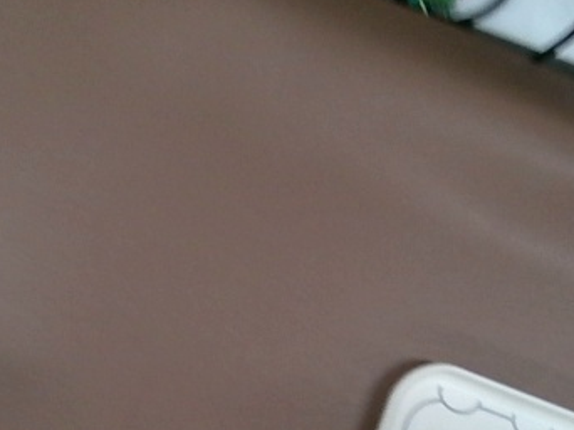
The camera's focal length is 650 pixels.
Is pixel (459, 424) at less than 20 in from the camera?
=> yes
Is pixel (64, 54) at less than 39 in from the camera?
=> yes
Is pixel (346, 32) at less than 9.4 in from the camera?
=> no
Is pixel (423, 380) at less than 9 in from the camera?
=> no
